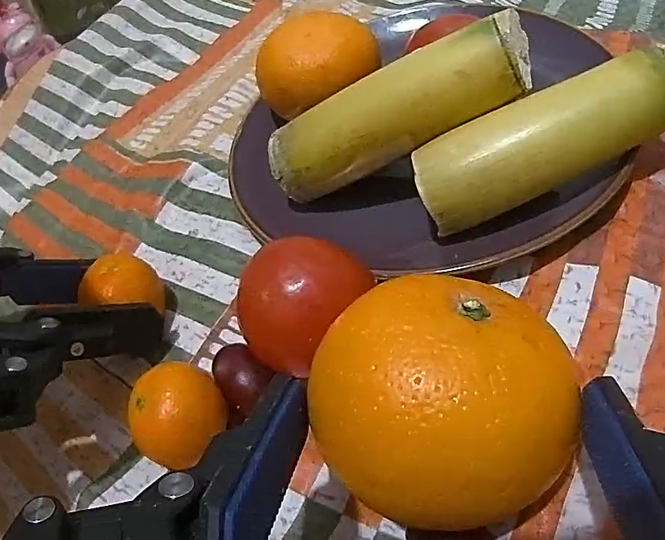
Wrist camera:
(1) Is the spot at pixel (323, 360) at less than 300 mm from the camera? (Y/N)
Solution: Y
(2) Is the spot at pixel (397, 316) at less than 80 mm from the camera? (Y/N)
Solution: N
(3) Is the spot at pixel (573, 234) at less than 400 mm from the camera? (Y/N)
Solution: Y
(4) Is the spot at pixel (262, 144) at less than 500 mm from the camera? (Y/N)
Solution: Y
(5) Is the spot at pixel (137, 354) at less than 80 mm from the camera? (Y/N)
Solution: N
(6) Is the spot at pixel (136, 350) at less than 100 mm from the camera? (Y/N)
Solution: N
